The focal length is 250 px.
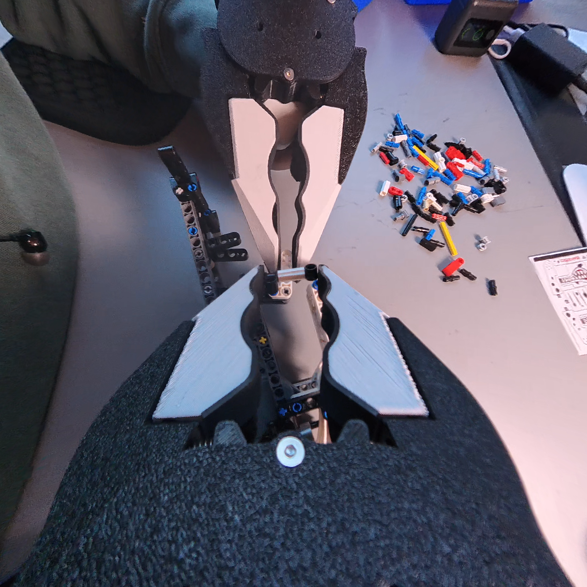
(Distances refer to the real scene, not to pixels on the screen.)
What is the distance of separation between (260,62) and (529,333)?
31.8cm

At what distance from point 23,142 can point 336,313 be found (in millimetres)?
275

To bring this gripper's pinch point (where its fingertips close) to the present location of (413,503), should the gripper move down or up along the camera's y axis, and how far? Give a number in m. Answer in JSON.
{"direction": "down", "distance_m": 0.052}

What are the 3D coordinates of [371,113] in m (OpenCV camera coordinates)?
(0.098, -0.226, 0.309)

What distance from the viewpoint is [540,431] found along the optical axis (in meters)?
0.214

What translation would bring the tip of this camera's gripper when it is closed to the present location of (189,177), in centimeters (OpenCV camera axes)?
(-6.7, -6.0, 0.6)

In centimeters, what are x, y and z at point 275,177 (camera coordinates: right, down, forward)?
(-1.9, -12.3, 26.1)

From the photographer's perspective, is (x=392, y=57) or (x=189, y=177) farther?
(x=392, y=57)

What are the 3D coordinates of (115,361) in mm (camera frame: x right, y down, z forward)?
(-137, 52, 189)

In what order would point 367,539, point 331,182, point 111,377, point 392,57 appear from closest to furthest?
point 367,539, point 331,182, point 111,377, point 392,57

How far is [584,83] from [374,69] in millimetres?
321

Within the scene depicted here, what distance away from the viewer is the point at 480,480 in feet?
0.167

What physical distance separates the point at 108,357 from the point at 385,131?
374mm

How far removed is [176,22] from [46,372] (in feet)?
0.898

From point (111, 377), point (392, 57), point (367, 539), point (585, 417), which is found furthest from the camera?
point (392, 57)

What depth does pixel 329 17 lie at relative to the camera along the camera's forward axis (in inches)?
5.11

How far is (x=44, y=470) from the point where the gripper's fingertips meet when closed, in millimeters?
212

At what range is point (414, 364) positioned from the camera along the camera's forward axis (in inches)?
3.01

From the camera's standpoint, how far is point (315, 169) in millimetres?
146

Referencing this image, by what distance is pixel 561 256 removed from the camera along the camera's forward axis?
273 millimetres

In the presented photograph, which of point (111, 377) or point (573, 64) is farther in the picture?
point (573, 64)

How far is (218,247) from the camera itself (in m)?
0.171

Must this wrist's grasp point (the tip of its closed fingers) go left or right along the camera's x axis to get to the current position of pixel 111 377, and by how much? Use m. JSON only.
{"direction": "left", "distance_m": 0.137}

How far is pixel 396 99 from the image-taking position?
1.059 ft

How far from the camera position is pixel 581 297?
0.260 m

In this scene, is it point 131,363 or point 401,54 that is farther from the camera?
point 401,54

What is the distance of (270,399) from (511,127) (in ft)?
1.521
